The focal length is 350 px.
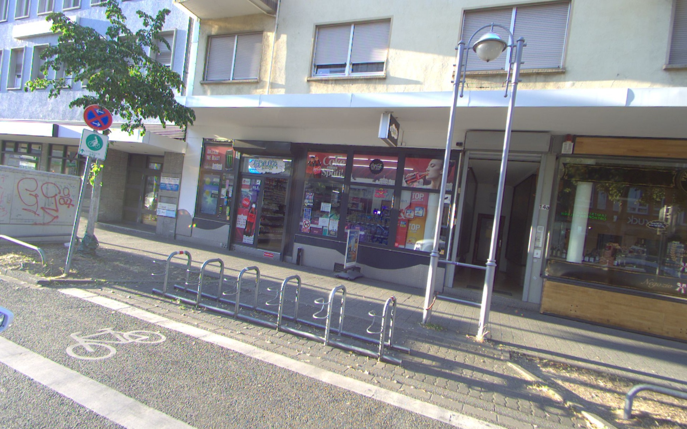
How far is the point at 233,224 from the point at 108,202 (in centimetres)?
635

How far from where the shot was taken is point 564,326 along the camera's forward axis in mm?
6639

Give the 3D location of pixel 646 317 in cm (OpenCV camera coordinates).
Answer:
(574, 171, 673)

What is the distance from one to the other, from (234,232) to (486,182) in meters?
8.68

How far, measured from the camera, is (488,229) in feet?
43.9

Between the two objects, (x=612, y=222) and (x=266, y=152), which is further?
(x=612, y=222)

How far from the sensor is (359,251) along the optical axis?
911 cm

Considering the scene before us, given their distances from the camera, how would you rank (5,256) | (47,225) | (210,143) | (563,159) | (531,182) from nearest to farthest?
(5,256), (563,159), (47,225), (531,182), (210,143)

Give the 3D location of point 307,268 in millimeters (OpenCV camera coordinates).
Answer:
(-1007, 1136, 9404)

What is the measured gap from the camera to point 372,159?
29.6ft

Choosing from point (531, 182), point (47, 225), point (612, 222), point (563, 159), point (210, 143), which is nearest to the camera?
point (563, 159)

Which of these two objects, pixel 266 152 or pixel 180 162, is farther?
pixel 180 162

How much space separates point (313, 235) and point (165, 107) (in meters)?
4.62

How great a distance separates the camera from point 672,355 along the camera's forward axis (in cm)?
570

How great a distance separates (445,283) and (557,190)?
12.0 feet

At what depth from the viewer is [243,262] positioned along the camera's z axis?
913 cm

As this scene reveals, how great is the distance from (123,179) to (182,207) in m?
4.21

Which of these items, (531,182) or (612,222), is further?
(612,222)

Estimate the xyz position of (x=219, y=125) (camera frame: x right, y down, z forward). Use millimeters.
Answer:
(-3844, -2906, 10799)

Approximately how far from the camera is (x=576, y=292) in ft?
23.5

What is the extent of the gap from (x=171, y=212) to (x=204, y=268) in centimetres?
480

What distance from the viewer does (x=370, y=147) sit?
9.14m

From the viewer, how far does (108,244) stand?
9394 mm
